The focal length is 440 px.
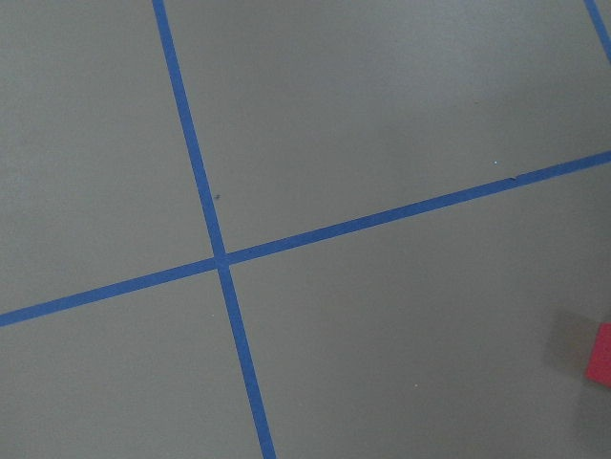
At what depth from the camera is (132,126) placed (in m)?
0.397

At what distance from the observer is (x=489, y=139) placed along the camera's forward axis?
40.6 centimetres

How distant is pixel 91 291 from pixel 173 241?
79 mm

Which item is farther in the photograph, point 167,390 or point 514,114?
point 514,114

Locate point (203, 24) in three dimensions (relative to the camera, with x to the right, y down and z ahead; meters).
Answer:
(-0.095, -0.194, 0.414)

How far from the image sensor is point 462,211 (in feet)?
1.294

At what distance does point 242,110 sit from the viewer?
0.402 meters

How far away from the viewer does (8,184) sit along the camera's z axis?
1.267ft

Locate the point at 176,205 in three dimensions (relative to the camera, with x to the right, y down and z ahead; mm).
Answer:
(-113, -23, 388)

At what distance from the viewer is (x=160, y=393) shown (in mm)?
363

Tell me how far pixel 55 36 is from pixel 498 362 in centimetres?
49.2

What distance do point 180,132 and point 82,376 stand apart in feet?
0.729

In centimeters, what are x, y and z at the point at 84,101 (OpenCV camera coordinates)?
(-20.0, -11.7, 40.0)

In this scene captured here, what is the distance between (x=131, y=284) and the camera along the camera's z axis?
14.79 inches

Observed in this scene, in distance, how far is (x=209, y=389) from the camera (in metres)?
0.365

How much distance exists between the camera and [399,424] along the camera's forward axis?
1.199ft

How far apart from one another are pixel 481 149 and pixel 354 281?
168mm

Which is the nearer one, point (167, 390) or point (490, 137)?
point (167, 390)

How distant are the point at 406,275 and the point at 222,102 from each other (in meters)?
0.226

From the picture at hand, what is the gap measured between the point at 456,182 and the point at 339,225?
113 mm

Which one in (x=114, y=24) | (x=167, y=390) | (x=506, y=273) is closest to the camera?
(x=167, y=390)

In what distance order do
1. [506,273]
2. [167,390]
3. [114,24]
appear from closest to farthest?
[167,390] < [506,273] < [114,24]
